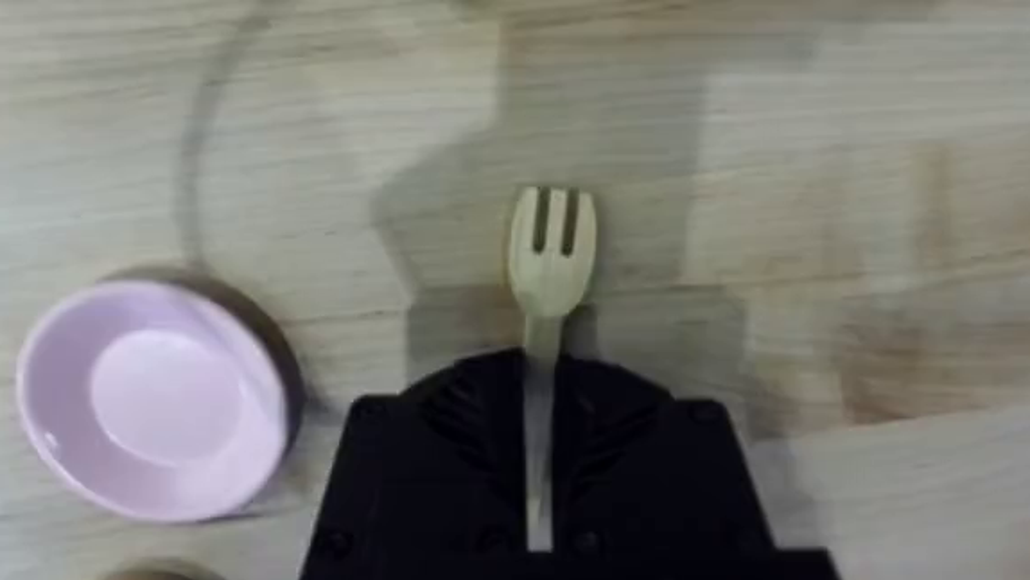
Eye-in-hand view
A string stretched from the fork at 551,250 to the small round pale pink plate at 149,379 would measure 0.127m.
The true width of the small round pale pink plate at 149,379 is 0.076m.
The depth of the fork at 551,250 is 0.193m.
